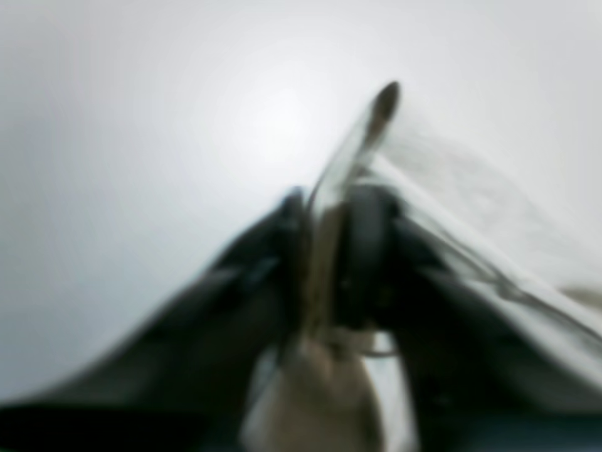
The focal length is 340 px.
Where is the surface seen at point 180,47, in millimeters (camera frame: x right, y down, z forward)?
(-40, -60, 120)

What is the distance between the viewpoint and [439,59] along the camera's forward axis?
150mm

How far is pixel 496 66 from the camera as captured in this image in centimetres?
16.0

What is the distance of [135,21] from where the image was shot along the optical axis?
117 millimetres

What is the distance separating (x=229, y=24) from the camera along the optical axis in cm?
12.7

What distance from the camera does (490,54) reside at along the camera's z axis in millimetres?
160

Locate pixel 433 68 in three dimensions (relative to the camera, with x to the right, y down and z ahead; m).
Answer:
(0.060, -0.071, 0.149)

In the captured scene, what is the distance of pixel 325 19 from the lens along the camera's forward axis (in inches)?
5.47

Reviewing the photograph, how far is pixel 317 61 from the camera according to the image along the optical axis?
13.4 cm

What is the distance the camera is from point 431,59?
0.489ft

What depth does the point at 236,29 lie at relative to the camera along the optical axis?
5.00 inches
